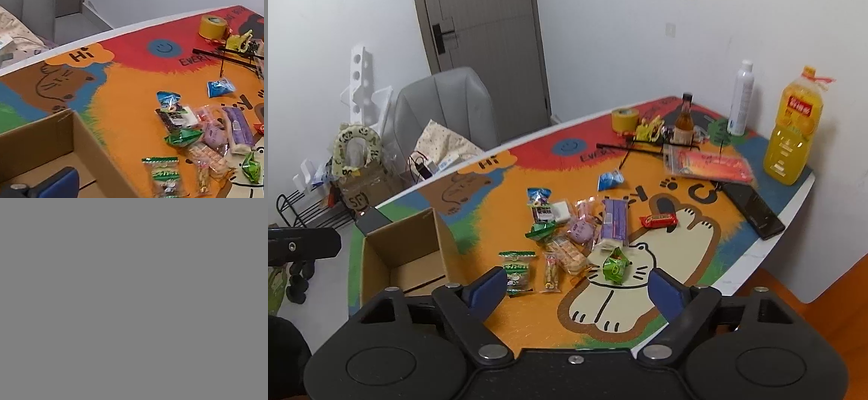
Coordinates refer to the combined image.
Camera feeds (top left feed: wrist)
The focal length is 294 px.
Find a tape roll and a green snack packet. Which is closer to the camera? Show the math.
Tape roll: pixel (213, 27), depth ~ 84.4 cm
Green snack packet: pixel (165, 178), depth ~ 46.2 cm
Compare the depths: 46.2 < 84.4
Closer to the camera: green snack packet
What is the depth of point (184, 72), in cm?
72.4
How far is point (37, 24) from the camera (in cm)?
107.6
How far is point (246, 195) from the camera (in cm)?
49.2
